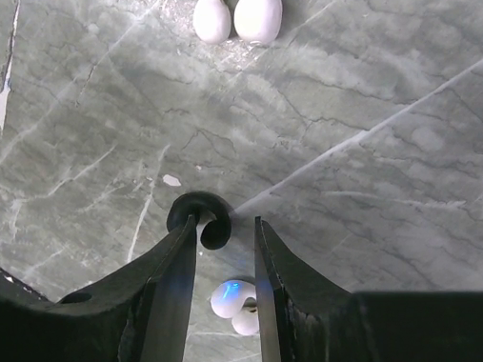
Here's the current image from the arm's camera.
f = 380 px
How far is it, along the gripper's heading, from the fingertips to the white earbud at pixel 259,7, in centimetres? Return JSON. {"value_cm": 2.4}
For alignment with the white earbud at pixel 259,7, would you move the gripper left or right? Return JSON. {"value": "right"}
